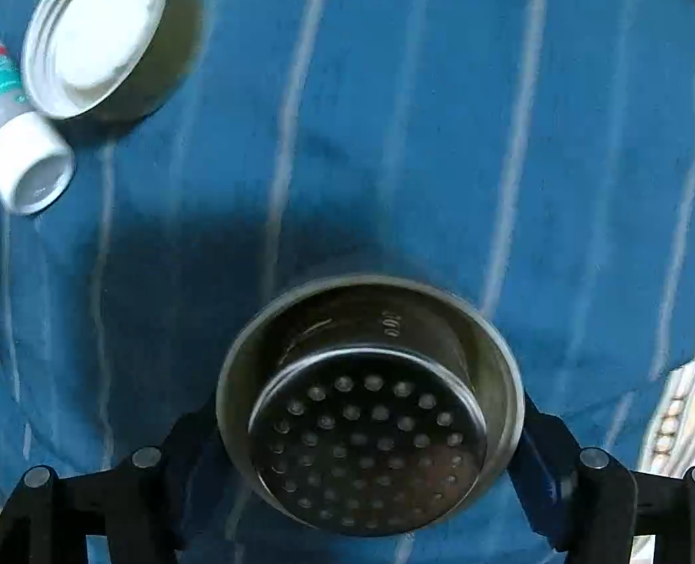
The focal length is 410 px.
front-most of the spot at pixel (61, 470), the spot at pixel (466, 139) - The spot at pixel (466, 139).
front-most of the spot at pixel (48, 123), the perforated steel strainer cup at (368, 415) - The perforated steel strainer cup at (368, 415).
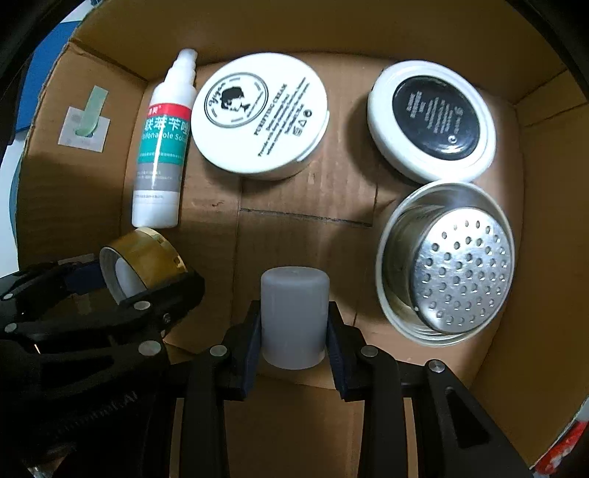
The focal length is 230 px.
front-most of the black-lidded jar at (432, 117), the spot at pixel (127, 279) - The black-lidded jar at (432, 117).
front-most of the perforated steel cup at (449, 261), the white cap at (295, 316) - The perforated steel cup.
